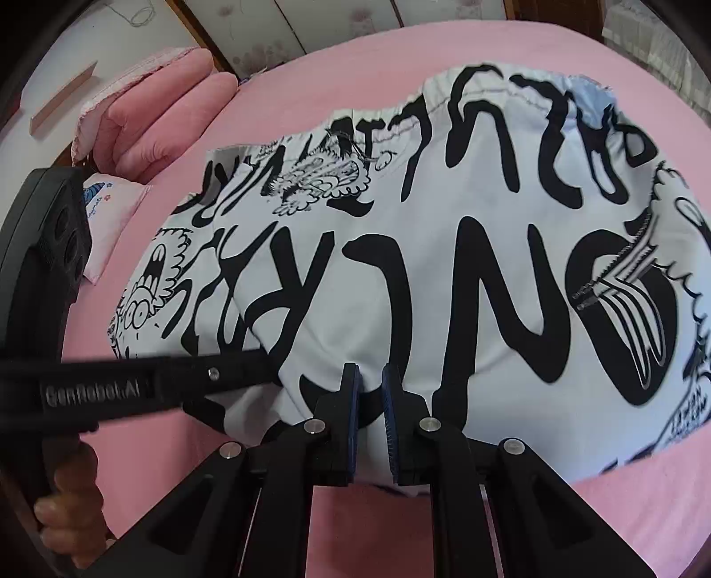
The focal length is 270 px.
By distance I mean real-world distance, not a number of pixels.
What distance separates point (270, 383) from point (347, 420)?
76 millimetres

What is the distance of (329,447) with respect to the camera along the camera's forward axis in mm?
69

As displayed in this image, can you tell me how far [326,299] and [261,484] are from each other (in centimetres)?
10.9

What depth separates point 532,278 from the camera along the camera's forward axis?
0.122m

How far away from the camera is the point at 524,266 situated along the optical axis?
0.126 meters

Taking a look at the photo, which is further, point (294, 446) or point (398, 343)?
point (398, 343)

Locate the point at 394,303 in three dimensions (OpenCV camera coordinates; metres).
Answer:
(0.019, 0.001, 0.141)

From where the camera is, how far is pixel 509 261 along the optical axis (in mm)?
130

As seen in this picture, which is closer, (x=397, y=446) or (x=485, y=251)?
(x=397, y=446)

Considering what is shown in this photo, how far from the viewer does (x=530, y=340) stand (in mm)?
111

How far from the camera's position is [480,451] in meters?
0.064

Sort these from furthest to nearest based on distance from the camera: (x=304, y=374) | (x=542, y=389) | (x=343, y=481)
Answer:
(x=304, y=374) > (x=542, y=389) > (x=343, y=481)

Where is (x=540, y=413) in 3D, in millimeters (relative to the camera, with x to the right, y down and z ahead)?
(82, 50, 94)

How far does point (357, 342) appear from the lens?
0.137 meters

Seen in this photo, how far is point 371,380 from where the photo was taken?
0.124 metres

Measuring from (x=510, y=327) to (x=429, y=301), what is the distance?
44 millimetres

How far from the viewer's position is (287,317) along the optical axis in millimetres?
157

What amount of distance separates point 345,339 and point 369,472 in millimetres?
69

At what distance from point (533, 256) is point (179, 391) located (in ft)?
0.632

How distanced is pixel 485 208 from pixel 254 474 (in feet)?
0.567

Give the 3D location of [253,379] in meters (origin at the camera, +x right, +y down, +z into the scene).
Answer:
(-0.056, 0.041, 0.133)

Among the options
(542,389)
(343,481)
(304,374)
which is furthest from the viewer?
(304,374)
